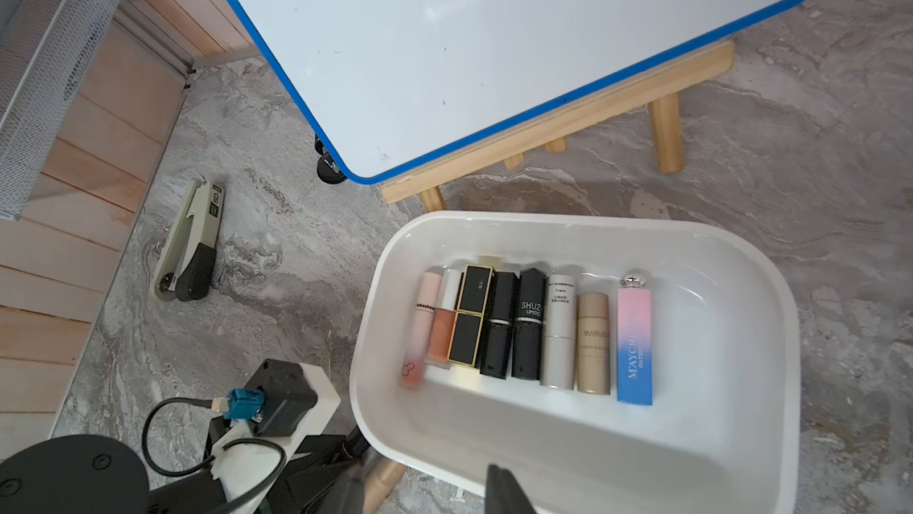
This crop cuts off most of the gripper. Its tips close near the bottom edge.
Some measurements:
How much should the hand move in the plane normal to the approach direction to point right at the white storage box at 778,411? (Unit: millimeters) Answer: right 163 mm, down 48 mm
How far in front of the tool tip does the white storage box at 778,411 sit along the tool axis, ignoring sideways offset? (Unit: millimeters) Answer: 76 mm
